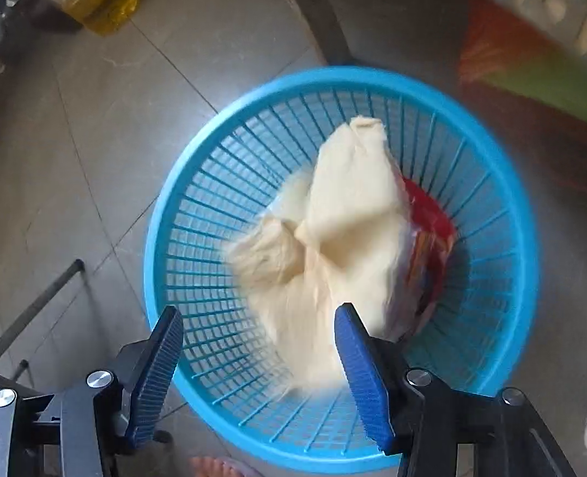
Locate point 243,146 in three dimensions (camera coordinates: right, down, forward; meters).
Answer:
(-0.041, -0.077, 0.270)

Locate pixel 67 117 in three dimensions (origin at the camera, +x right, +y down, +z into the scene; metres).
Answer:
(-0.604, -0.330, 0.713)

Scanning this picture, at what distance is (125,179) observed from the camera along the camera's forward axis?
579 mm

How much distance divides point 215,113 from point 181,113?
0.078m

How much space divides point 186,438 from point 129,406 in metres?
0.496

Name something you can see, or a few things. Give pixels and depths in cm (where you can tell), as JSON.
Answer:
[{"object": "crumpled bag", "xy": [338, 245]}, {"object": "blue basket", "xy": [518, 223], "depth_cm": 17.1}]

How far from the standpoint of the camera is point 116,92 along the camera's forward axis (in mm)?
641

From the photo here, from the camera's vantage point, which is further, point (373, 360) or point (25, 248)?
point (25, 248)

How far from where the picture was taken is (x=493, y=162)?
0.594 ft

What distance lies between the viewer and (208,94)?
0.537m

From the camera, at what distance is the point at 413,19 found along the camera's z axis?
0.418m

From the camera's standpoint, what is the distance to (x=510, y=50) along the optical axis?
25.4 centimetres

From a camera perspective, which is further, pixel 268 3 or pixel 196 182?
pixel 268 3

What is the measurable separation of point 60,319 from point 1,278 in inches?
17.01

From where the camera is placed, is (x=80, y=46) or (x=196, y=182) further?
(x=80, y=46)

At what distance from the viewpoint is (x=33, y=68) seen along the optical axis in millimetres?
920

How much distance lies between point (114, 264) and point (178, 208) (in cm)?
39.4

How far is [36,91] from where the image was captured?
85.2cm
